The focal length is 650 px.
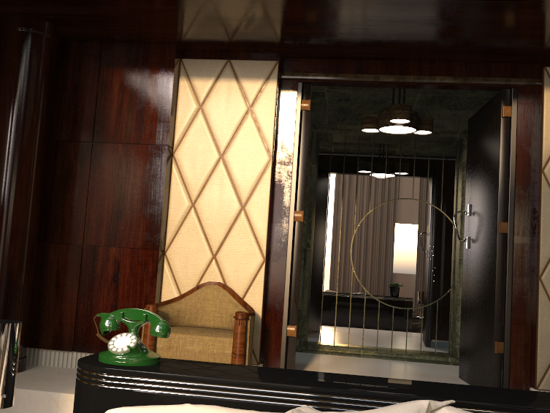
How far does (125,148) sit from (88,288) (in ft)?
2.74

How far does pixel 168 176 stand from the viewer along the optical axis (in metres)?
3.79

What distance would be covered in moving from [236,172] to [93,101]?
3.12 ft

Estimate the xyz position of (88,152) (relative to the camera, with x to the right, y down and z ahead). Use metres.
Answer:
(-1.10, -0.32, 3.80)

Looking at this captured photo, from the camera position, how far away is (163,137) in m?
3.76

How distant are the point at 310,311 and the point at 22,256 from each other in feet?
8.99

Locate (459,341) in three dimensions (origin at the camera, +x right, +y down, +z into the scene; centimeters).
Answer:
(146, 108, 519)

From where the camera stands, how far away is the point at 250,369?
1.61m

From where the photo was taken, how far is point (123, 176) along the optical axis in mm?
3756

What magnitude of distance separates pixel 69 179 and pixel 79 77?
2.03ft

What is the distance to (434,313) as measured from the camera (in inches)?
214

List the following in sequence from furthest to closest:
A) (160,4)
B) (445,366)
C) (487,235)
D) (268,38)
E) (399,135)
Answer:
(399,135) > (445,366) > (487,235) > (268,38) > (160,4)

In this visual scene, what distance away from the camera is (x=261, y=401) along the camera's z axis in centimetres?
144

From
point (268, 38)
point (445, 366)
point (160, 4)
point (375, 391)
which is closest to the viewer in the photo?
point (375, 391)

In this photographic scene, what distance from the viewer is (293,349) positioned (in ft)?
12.5

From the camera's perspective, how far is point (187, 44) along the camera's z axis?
12.5 feet

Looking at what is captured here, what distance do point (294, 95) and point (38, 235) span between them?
1737 mm

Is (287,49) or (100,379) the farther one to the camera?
(287,49)

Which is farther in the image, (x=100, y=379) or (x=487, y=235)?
(x=487, y=235)

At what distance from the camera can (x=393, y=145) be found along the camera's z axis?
5.62 metres

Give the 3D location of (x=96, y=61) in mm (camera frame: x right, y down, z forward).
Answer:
(-1066, -869, 3852)

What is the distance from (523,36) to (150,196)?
2.20 m

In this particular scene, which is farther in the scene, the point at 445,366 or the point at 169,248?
the point at 445,366
